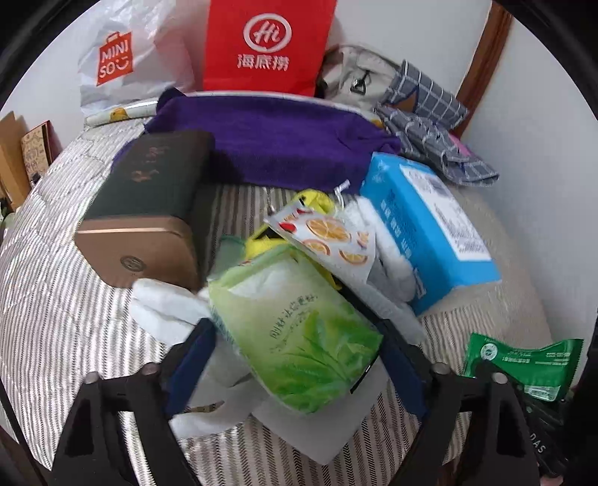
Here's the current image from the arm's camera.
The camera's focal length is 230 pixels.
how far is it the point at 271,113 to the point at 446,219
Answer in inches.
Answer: Roughly 12.2 inches.
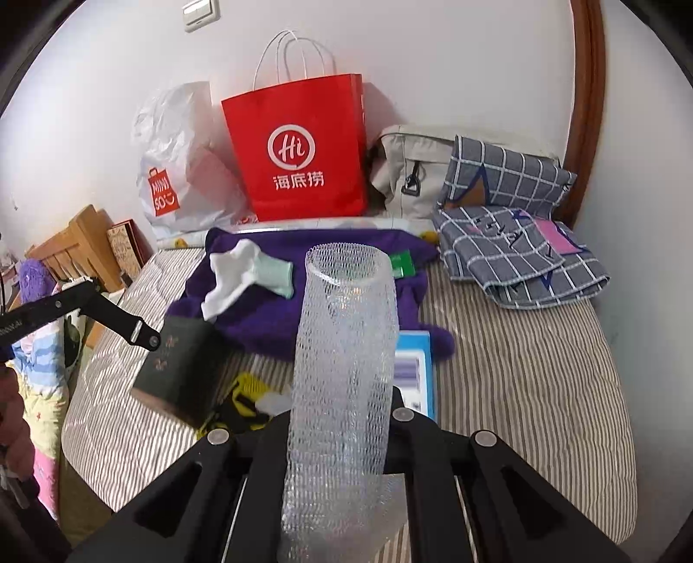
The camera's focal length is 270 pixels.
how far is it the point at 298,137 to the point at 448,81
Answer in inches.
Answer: Roughly 12.3 inches.
